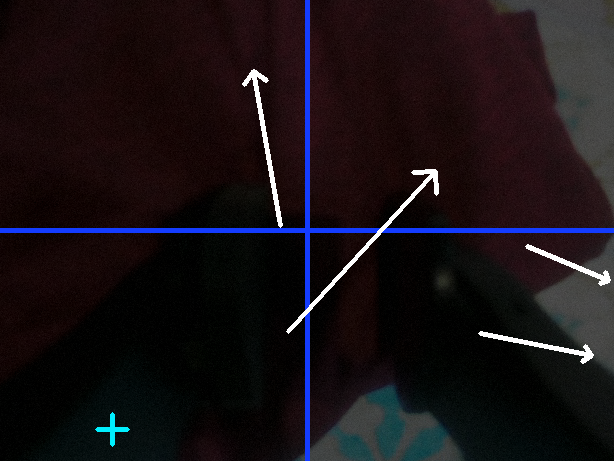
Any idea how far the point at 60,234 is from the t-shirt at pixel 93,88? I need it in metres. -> 0.032
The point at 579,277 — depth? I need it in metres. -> 0.146
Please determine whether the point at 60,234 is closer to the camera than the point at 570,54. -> yes
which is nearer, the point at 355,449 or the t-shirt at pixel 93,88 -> t-shirt at pixel 93,88
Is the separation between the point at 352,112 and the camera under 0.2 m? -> yes
